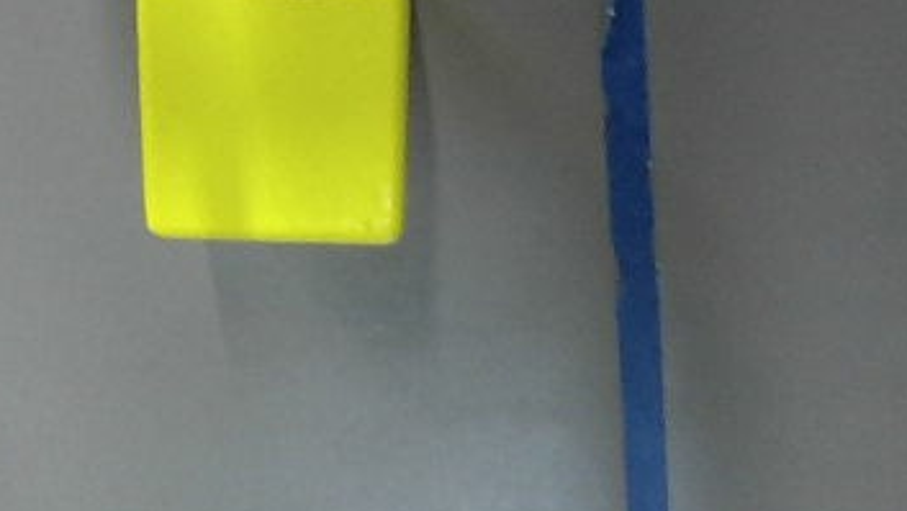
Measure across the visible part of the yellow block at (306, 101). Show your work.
Actual size ≈ 5.1 cm
Edges: (140, 101), (409, 101)
Size in the image = 409 - 140 = 269 px
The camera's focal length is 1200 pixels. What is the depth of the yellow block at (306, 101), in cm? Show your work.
Distance = focal length * actual size / size in the image = 1200 * 5.1 / 269 = 22.8 cm
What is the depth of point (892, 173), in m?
0.28
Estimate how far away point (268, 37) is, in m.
0.22
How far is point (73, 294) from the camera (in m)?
0.29
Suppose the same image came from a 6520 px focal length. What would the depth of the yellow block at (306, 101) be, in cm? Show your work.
Distance = focal length * actual size / size in the image = 6520 * 5.1 / 269 = 123.6 cm
